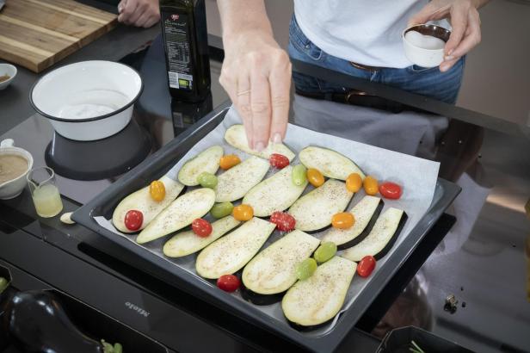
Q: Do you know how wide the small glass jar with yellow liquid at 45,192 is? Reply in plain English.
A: A grasp on the small glass jar with yellow liquid at 45,192 requires a jaw opening of about 0.04 m.
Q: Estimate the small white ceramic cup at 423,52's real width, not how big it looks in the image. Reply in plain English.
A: To grasp the small white ceramic cup at 423,52, the gripper must open about 0.07 m.
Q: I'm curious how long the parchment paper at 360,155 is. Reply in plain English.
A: In the real world, the longest dimension of the parchment paper at 360,155 is about 0.52 m.
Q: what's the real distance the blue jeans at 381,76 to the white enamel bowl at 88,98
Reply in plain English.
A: A straight line from the blue jeans at 381,76 to the white enamel bowl at 88,98 would be 0.51 m long.
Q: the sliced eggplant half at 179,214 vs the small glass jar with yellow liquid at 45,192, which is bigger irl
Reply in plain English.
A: Of the sliced eggplant half at 179,214 and the small glass jar with yellow liquid at 45,192, the bigger one in real life is the sliced eggplant half.
